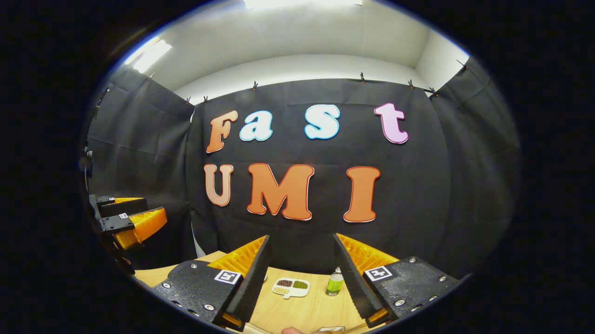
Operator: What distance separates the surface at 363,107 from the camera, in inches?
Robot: ~28.1 inches
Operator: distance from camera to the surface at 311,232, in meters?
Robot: ~0.671 meters
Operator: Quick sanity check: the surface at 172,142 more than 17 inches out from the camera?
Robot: yes
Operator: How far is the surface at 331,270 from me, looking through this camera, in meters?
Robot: ~0.605 meters
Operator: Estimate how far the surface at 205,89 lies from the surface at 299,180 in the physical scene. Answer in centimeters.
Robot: ~145.3 centimeters
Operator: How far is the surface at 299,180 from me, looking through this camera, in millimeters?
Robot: ~717 millimeters
